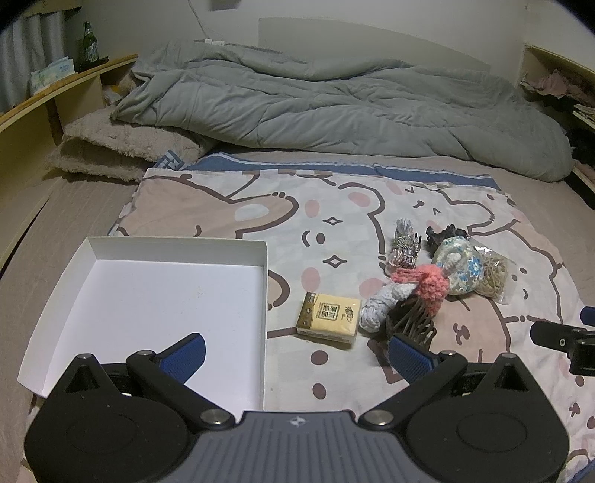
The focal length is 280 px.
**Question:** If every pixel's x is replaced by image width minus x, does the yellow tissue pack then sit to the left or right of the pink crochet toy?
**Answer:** right

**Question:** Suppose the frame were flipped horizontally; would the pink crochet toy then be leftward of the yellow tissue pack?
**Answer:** yes

